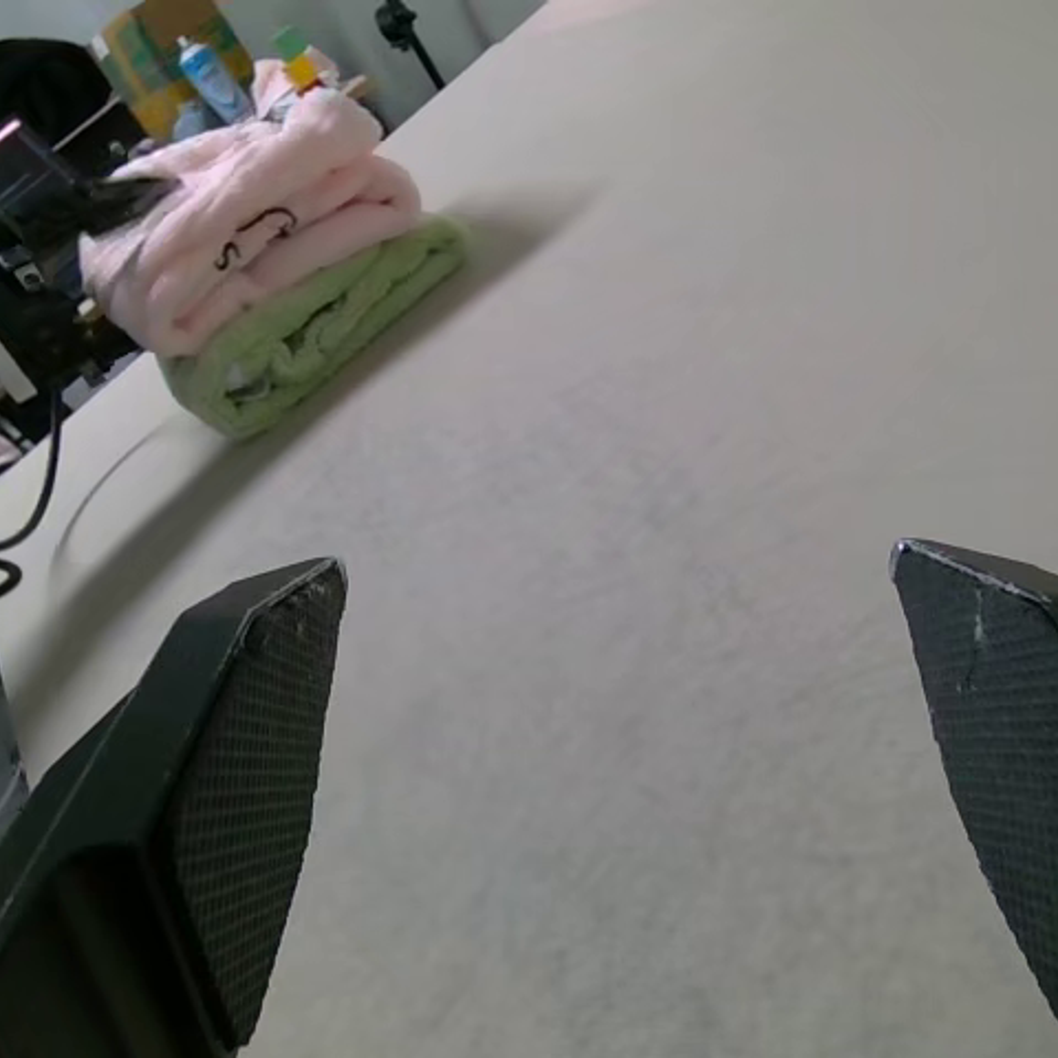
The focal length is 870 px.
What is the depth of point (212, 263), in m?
0.396
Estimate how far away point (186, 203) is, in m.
0.392
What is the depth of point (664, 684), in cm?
20.7
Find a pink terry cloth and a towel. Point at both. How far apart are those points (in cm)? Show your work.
Pink terry cloth: pixel (274, 203), depth ≈ 39.6 cm
Towel: pixel (283, 347), depth ≈ 43.2 cm
Gap across the image ≈ 5.9 cm
Depth gap = 43.2 − 39.6 = 3.6 cm
Straight-line distance = √(gap across the image² + depth gap²) = √(5.9² + 3.6²) = 6.9 cm
